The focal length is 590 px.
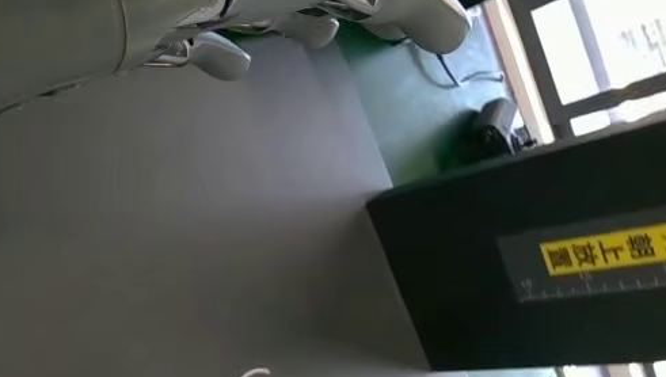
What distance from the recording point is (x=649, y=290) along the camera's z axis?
1.066ft

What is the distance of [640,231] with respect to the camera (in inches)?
12.57

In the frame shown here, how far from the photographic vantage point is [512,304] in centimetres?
36.3

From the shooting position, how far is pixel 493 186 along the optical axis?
0.35 metres

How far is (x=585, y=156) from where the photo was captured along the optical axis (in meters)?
0.32

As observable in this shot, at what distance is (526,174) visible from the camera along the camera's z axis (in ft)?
1.12
